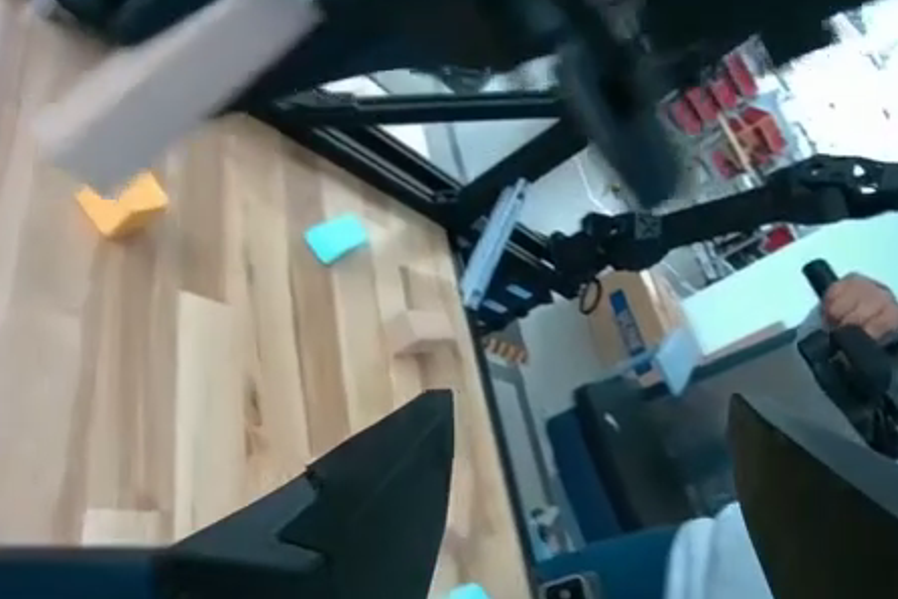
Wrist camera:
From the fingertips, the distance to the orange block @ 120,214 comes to 0.37 m.
